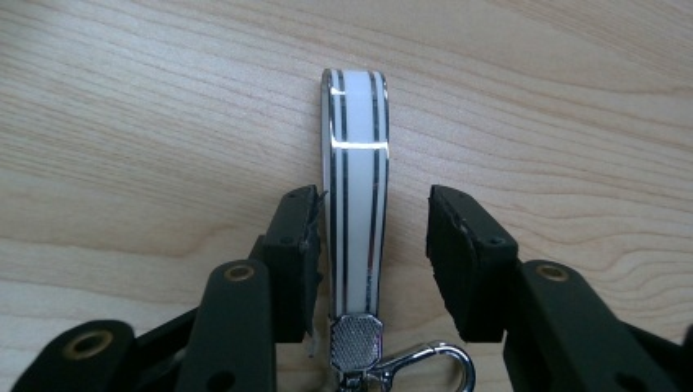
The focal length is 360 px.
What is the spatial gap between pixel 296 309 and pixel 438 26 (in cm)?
10.4

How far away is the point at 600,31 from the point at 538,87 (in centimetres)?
3.5

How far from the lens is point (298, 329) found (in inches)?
2.94

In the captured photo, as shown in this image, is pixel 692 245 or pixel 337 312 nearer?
pixel 337 312

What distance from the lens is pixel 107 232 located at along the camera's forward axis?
0.105 meters

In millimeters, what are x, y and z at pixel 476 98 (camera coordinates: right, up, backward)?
(46, 34, -126)

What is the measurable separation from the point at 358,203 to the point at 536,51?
92mm

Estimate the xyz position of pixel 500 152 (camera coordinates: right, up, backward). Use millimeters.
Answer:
(56, 16, -128)

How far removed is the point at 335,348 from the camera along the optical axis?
10.5 centimetres

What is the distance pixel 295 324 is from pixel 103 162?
77 mm

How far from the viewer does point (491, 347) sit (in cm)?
13.1

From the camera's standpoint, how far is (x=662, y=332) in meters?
0.146

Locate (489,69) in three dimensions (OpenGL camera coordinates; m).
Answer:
(0.051, 0.045, -0.126)

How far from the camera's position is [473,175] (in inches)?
4.98

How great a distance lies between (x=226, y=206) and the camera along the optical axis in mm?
111

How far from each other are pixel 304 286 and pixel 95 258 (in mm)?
73

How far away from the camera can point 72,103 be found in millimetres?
101

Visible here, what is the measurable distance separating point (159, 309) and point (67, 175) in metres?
0.047

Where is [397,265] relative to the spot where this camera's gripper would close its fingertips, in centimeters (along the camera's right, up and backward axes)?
(0.9, -1.8, -1.0)

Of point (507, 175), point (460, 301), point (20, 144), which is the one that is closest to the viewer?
point (460, 301)

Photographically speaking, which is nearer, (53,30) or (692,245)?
(53,30)

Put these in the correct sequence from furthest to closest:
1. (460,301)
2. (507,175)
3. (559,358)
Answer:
(507,175) > (460,301) > (559,358)

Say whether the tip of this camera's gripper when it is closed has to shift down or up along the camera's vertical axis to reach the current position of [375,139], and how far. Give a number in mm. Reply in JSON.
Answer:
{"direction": "up", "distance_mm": 22}

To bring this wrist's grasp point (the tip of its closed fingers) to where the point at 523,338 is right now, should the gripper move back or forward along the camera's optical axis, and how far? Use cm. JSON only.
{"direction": "back", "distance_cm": 4.7}

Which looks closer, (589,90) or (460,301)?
(460,301)

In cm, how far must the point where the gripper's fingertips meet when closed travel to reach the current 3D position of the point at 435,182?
2.8

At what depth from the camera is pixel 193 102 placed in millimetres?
108
